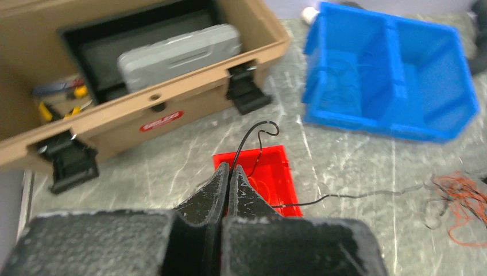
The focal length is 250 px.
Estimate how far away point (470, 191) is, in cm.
51.2
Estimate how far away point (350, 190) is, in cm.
48.5
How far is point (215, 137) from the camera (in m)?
0.495
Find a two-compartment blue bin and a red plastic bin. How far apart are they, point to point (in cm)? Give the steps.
Two-compartment blue bin: pixel (389, 85), depth ≈ 46.4 cm
Red plastic bin: pixel (271, 178), depth ≈ 46.9 cm
Offset in the image plane ≈ 28.3 cm
Depth offset = 46.9 - 46.4 = 0.5 cm
Straight-line distance = √(offset in the image plane² + depth offset²) = √(28.3² + 0.5²) = 28.3 cm
